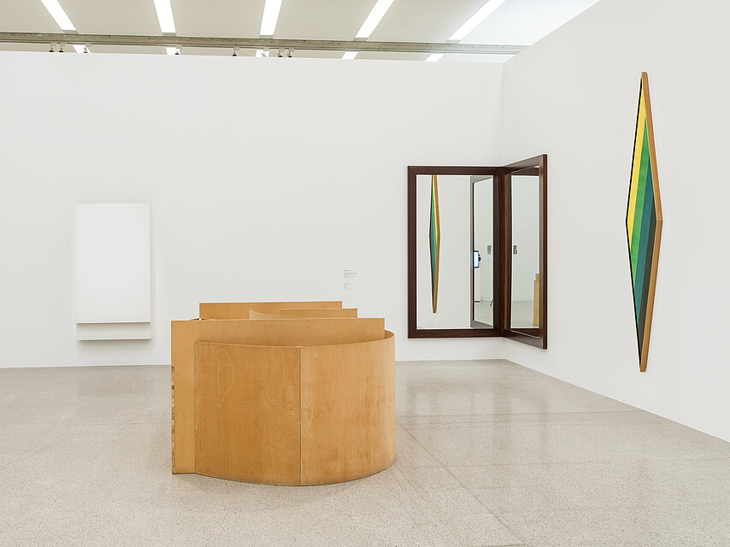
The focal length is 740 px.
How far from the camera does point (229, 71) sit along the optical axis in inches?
328

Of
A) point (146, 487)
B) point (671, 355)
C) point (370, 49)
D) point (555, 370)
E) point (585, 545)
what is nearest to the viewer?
point (585, 545)

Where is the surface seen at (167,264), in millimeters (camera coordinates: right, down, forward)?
(-2190, -99, 8242)

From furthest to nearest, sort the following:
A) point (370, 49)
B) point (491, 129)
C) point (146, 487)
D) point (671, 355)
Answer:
point (370, 49)
point (491, 129)
point (671, 355)
point (146, 487)

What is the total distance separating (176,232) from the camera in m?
8.26

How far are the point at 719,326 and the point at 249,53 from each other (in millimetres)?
8986

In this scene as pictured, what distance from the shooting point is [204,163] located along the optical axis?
8.30 meters

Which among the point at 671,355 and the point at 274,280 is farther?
the point at 274,280

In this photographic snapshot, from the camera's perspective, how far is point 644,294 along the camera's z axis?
5668 millimetres

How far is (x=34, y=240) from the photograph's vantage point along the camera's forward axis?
26.5 feet

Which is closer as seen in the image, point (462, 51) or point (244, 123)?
point (244, 123)

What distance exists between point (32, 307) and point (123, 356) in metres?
1.11

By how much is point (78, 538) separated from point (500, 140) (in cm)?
685

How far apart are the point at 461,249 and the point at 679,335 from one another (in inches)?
139

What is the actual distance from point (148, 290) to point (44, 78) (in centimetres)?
257

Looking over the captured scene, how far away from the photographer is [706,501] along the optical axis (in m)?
3.56

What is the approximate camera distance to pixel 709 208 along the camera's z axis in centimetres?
499

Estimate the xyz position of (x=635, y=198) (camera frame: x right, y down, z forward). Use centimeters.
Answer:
(211, -58, 582)

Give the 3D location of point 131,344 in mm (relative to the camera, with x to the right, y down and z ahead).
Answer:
(-2576, 777, 8203)

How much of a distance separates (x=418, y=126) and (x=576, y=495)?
572 cm

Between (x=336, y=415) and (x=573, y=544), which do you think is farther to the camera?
(x=336, y=415)

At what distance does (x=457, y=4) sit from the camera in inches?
367

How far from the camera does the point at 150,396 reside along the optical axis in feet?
20.7
